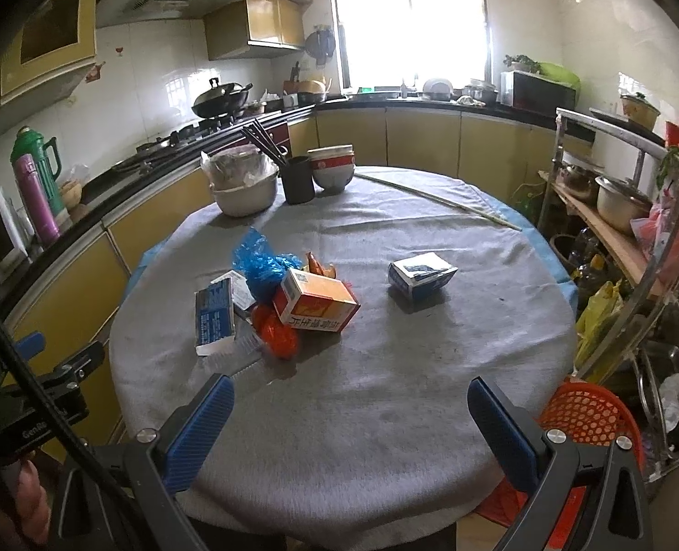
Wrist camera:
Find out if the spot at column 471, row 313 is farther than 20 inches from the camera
No.
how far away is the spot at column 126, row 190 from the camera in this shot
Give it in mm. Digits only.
555
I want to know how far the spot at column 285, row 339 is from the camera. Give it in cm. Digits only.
28.7
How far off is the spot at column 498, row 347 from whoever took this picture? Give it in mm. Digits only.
284
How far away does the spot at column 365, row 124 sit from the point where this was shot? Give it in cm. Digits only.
148.7
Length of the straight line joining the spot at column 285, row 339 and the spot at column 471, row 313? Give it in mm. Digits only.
236
